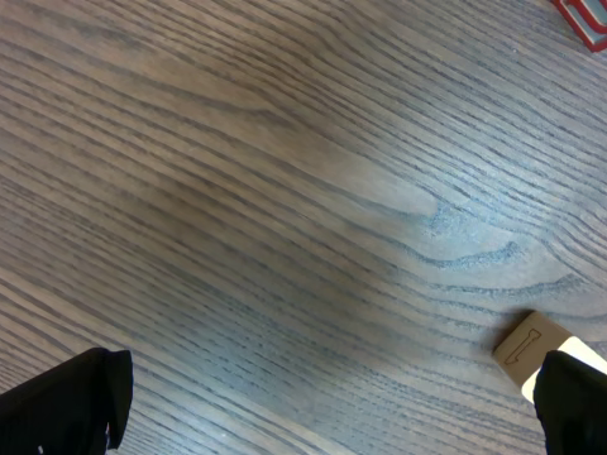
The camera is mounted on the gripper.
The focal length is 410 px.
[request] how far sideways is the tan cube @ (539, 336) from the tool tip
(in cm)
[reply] About 9 cm right.
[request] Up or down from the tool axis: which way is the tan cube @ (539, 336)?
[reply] It's down in the gripper's frame.
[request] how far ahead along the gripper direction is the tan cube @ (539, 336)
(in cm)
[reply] Approx. 6 cm.
